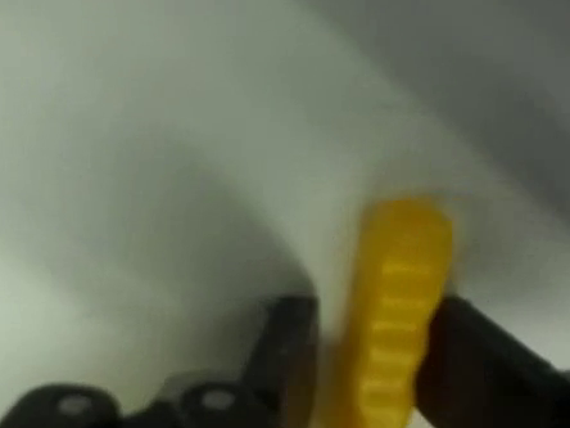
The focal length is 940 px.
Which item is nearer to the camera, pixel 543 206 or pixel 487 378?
pixel 487 378

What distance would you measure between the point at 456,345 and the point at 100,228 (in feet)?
0.20

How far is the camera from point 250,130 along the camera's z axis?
0.15 m

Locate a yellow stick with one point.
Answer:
(388, 339)

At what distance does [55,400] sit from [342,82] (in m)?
0.07

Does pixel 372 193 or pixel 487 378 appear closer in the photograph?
pixel 487 378

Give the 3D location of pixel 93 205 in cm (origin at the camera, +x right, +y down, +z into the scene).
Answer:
(-3.3, -0.2, 15.7)

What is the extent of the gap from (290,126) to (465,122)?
0.03 metres

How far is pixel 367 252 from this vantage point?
6.38 inches

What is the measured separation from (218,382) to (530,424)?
1.60 inches

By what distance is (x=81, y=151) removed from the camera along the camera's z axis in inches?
6.02

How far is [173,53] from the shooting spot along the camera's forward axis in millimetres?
148

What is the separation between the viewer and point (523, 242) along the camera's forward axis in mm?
167

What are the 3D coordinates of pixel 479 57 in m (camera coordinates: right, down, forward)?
(0.030, -0.025, 0.154)

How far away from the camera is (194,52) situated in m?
0.15

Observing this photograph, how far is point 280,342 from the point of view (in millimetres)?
145

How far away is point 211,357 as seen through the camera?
17.1cm

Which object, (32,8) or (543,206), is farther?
(543,206)
